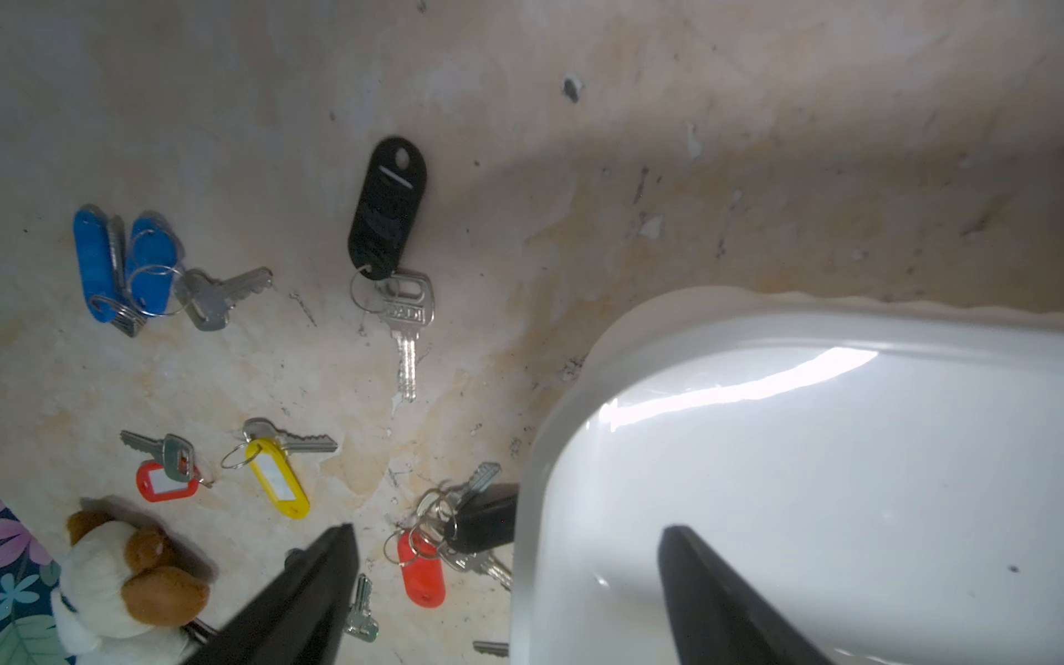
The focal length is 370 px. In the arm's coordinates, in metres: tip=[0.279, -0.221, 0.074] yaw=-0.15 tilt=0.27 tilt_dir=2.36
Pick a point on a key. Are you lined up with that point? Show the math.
Key: pixel (208, 296)
Spot straight below the gripper: (552, 419)
Error right in the image ≈ -0.159 m
Error up in the image ≈ 0.041 m
Image right, in the arm's axes = (cos(yaw), sin(yaw)) = (cos(-0.15), sin(-0.15)) = (0.989, -0.149)
Image up, in the arm's axes = (-sin(yaw), cos(yaw)) = (0.149, 0.989)
Move = error right * image right + error up * image up = -0.159 * (0.989, -0.149) + 0.041 * (0.149, 0.989) = (-0.151, 0.064) m
New position = tip + move = (0.279, -0.221) + (-0.151, 0.064) = (0.128, -0.157) m
Distance to move = sqrt((-0.151)^2 + 0.064^2) = 0.164 m
Lined up (within 0.02 m)? 0.164 >= 0.02, so no
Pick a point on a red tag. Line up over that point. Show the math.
Red tag: pixel (157, 488)
Spot straight below the gripper: (552, 419)
Error right in the image ≈ -0.242 m
Error up in the image ≈ -0.077 m
Image right, in the arm's axes = (cos(yaw), sin(yaw)) = (cos(-0.15), sin(-0.15)) = (0.989, -0.149)
Image up, in the arm's axes = (-sin(yaw), cos(yaw)) = (0.149, 0.989)
Move = error right * image right + error up * image up = -0.242 * (0.989, -0.149) + (-0.077) * (0.149, 0.989) = (-0.251, -0.040) m
New position = tip + move = (0.279, -0.221) + (-0.251, -0.040) = (0.028, -0.261) m
Distance to move = sqrt((-0.251)^2 + (-0.040)^2) = 0.254 m
Lined up before moving (within 0.02 m)? 0.254 >= 0.02, so no
